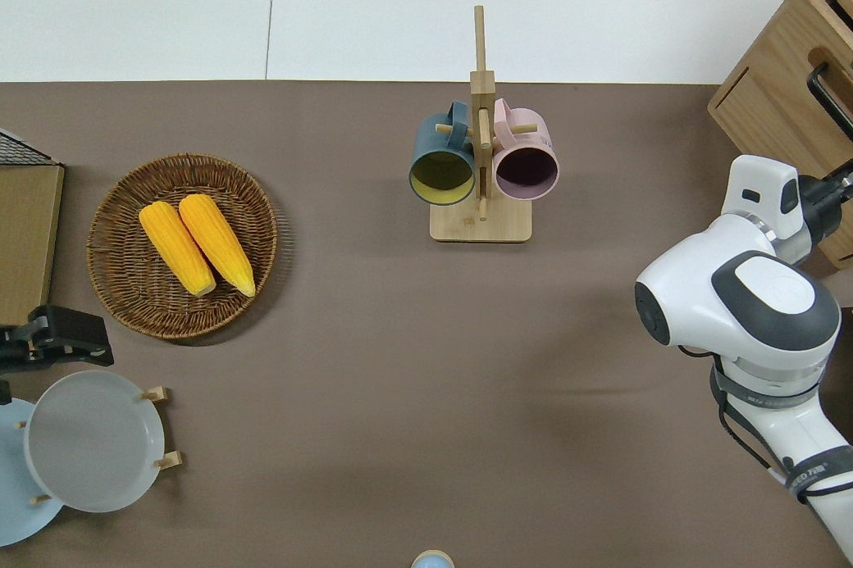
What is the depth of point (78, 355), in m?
0.474
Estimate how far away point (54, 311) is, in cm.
43.6
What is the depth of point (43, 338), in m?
0.425
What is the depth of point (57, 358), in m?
0.460
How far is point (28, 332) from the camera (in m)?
0.427
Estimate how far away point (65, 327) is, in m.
0.440
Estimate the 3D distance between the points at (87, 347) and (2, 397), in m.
0.119
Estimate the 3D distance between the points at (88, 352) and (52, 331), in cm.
5.8
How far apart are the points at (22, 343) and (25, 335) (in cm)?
0.8
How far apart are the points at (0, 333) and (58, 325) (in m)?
0.034
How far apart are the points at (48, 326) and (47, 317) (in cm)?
0.8
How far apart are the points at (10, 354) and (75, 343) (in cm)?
4.0
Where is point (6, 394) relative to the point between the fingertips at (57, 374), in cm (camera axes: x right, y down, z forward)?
-3.8, 1.7, -1.0
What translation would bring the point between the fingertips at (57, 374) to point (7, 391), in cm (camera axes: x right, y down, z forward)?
-3.9, 1.5, -0.6
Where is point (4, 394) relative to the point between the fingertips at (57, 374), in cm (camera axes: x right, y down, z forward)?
-3.8, 1.7, -1.1
